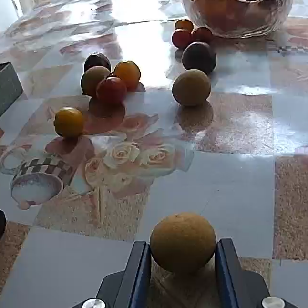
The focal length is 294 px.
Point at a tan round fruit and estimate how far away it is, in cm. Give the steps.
Position in the image: (183, 242)
Edges: (159, 266), (206, 220)
Size in pixels = sqrt((206 - 159)^2 + (266 - 220)^2) = 66 px
True size: about 2.7 cm
Depth = focal length * true size / size in pixels = 294 * 2.7 / 66 = 12.0 cm
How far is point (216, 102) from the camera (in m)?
0.205
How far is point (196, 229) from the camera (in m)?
0.113
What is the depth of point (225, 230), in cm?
13.8
